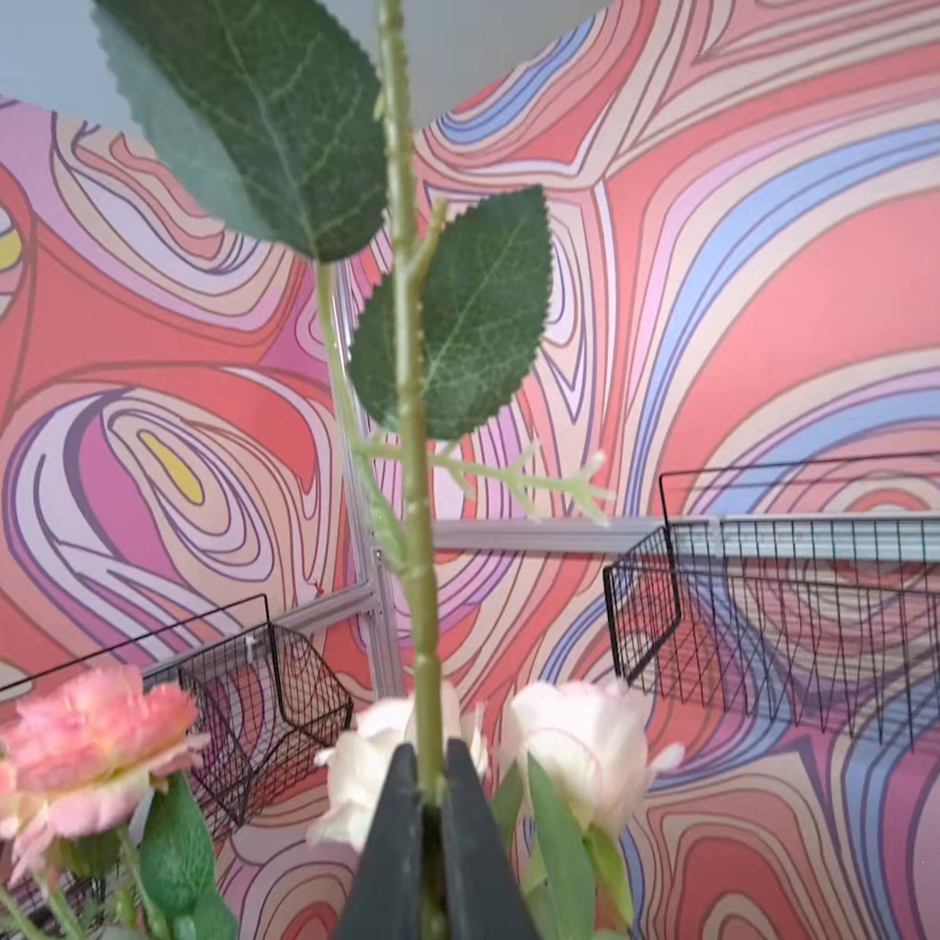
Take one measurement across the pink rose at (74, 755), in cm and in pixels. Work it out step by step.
Real size ~ 5.1 cm
Endpoints: (41, 699), (116, 826)
Size in pixels = sqrt((116 - 41)**2 + (826 - 699)**2) = 147 px
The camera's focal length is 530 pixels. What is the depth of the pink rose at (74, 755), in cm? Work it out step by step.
Depth = focal length * real size / size in pixels = 530 * 5.1 / 147 = 18.4 cm
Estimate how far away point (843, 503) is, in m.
0.446
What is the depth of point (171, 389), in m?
0.613
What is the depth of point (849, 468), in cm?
44.1
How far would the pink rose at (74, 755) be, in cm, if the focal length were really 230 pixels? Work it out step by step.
Depth = focal length * real size / size in pixels = 230 * 5.1 / 147 = 8.0 cm
